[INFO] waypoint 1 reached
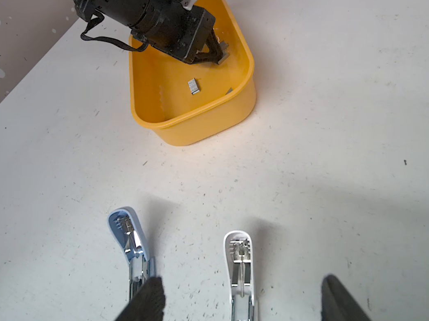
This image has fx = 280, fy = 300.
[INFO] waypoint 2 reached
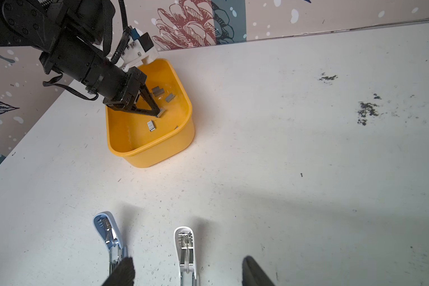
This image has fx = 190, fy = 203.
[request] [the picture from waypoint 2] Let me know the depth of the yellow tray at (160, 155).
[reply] 13.4 inches
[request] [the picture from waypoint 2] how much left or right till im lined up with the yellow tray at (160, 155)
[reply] left by 1.7 inches
